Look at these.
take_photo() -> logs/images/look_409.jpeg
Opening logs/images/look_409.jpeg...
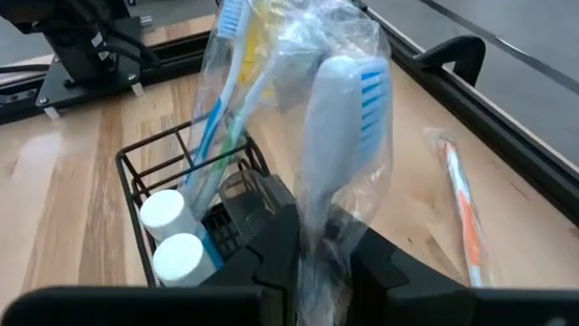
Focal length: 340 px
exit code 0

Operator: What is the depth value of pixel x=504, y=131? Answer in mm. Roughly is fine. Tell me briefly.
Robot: Around 299mm.
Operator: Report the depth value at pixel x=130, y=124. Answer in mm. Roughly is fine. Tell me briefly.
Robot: Roughly 387mm.
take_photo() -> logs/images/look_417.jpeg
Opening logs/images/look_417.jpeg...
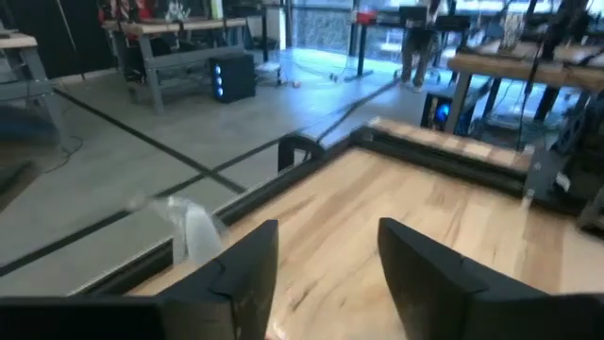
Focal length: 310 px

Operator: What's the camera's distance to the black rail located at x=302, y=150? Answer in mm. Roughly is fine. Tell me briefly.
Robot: 567mm, roughly.
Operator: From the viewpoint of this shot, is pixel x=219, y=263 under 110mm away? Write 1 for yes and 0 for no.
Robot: 1
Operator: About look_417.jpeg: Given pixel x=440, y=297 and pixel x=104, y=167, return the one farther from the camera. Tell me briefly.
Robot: I think pixel x=104, y=167.
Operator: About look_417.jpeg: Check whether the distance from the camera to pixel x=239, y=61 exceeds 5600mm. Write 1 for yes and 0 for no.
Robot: 0
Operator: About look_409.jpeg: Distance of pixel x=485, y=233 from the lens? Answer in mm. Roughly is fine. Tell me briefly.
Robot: 249mm, roughly.
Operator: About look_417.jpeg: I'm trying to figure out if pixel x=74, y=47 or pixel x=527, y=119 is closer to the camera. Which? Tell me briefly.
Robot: Pixel x=527, y=119 is closer.
